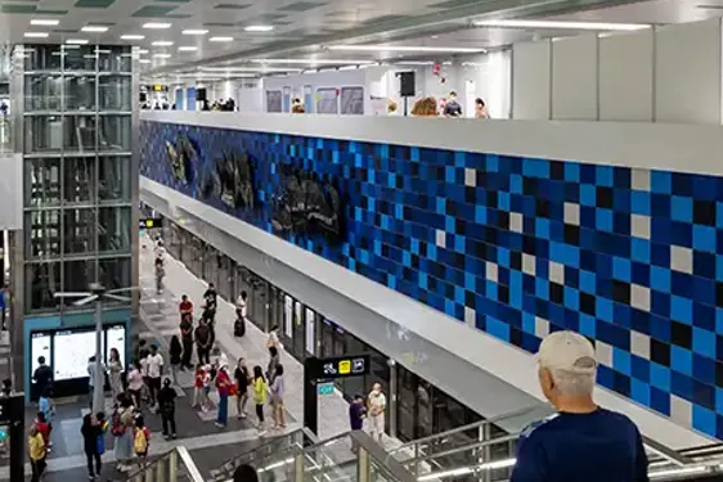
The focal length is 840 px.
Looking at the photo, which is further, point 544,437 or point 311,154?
point 311,154

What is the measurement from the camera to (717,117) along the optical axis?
8.85 m

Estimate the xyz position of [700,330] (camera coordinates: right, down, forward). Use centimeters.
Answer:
(330, 88, 906)

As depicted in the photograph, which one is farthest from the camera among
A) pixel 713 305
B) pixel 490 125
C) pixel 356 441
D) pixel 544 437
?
pixel 490 125

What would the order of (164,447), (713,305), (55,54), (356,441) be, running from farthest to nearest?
(55,54), (164,447), (713,305), (356,441)

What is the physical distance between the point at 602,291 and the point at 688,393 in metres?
1.53

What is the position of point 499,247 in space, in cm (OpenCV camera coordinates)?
(182, 7, 1194)

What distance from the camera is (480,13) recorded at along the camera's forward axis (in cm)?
1448

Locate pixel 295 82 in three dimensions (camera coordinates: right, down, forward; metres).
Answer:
(-1.78, -4.14, 21.69)

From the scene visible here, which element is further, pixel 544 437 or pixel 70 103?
pixel 70 103

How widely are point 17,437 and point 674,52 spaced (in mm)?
9647

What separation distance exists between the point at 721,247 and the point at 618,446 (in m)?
6.60

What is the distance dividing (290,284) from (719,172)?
1190 centimetres

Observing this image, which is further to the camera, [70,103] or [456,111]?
[70,103]

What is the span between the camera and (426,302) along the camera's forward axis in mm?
13661

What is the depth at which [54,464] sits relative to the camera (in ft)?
48.3

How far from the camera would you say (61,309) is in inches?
727

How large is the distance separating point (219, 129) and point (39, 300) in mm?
7363

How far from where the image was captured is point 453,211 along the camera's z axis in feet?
42.5

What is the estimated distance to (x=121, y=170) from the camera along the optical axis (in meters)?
19.9

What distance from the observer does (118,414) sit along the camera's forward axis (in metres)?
15.1

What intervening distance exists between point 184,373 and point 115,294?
3.01 metres

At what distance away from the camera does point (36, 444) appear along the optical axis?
13493 mm
